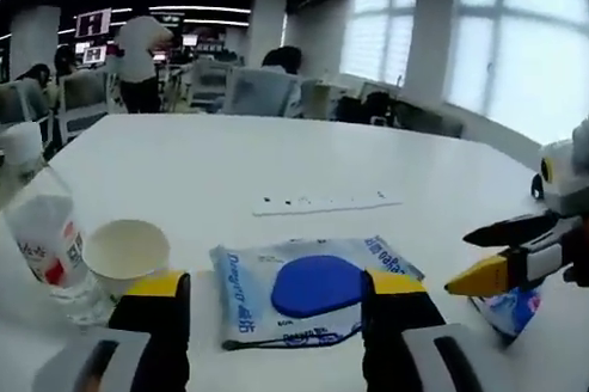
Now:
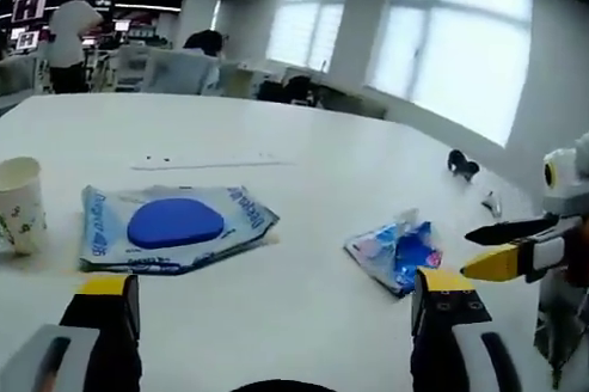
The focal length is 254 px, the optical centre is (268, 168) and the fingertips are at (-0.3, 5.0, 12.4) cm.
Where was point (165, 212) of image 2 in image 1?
[310, 273]
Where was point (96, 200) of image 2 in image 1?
[230, 263]
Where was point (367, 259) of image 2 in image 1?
[490, 309]
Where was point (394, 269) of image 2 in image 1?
[512, 318]
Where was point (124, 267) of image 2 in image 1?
[279, 342]
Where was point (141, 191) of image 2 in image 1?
[274, 247]
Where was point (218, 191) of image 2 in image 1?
[356, 245]
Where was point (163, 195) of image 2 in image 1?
[302, 252]
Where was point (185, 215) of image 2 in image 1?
[332, 276]
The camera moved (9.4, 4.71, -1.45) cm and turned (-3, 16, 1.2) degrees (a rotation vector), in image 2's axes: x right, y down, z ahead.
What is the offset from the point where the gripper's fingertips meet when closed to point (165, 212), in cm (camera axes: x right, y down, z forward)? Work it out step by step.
In image 1: (310, 273)
Lens distortion: too large to triangulate
Estimated depth ≈ 27.1 cm
Right of the camera ≈ -11.8 cm
Down from the camera ≈ 5.0 cm
Offset = (right, down, depth) − fingertips = (-11.8, 5.0, 27.1) − (-0.3, 5.0, 12.4) = (-11.5, 0.0, 14.7) cm
Between the fingers? no
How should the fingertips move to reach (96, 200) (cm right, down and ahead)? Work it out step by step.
In image 1: (230, 263)
Lens distortion: too large to triangulate
Estimated depth ≈ 23.6 cm
Right of the camera ≈ -19.3 cm
Down from the camera ≈ 3.6 cm
Offset = (right, down, depth) − fingertips = (-19.3, 3.6, 23.6) − (-0.3, 5.0, 12.4) = (-19.0, -1.4, 11.2) cm
Between the fingers? no
